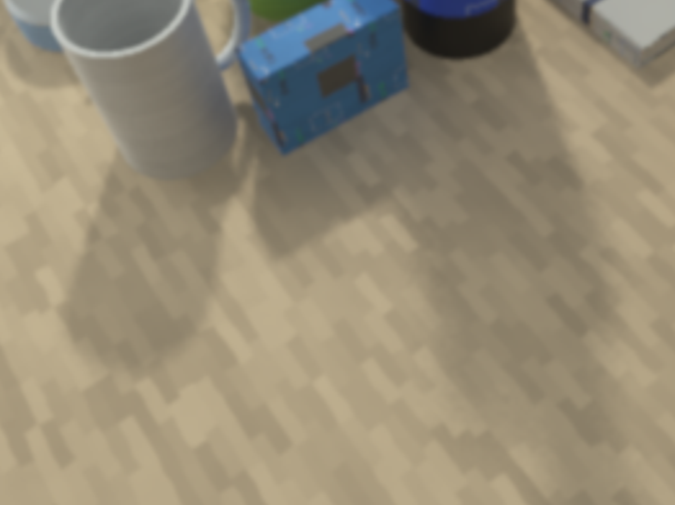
The distance between the lens and the surface at [552, 225] is 20.8 inches.
The estimated depth of the surface at [568, 238] from the camera is 20.5 inches.
The camera sees the surface at [364, 42] at a depth of 21.2 inches.
The range from the camera to the surface at [88, 434] is 20.0 inches.
The distance between the lens and the surface at [155, 47] is 19.3 inches.
In this image, the depth of the surface at [19, 109] is roughly 24.7 inches.
